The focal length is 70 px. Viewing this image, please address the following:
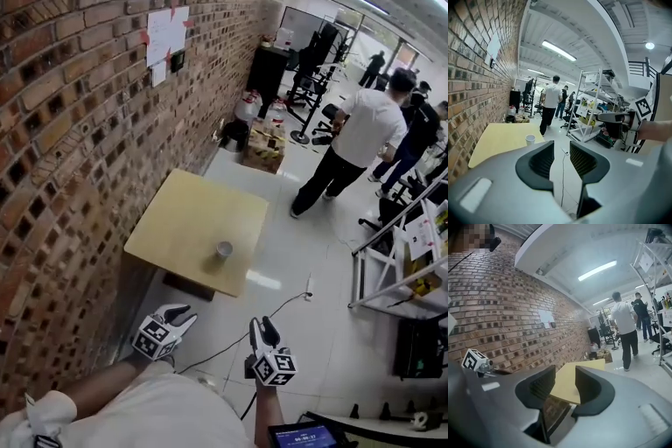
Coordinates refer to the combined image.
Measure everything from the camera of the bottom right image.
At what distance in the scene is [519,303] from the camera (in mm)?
701

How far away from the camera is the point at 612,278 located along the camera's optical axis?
5.985ft

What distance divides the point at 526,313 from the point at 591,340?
2643mm

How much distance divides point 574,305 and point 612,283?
2.57 metres

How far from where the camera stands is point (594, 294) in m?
3.08

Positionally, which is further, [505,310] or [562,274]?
[562,274]

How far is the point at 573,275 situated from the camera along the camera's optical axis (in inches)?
63.97

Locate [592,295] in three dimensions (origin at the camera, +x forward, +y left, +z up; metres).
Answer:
(3.170, -1.892, 2.355)

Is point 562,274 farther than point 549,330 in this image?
Yes

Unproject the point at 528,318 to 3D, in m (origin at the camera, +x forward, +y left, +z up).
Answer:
(0.764, 0.393, 0.215)

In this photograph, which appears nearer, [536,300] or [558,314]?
[536,300]

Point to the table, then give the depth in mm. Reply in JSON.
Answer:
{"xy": [567, 387], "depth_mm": 515}

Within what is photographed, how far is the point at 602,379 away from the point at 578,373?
0.04 m

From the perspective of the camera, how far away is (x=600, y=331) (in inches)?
133.50

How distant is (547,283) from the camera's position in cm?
130.4

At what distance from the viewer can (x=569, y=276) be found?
165.6 cm

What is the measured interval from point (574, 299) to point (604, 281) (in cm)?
165.6

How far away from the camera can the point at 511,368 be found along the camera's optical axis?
491 mm
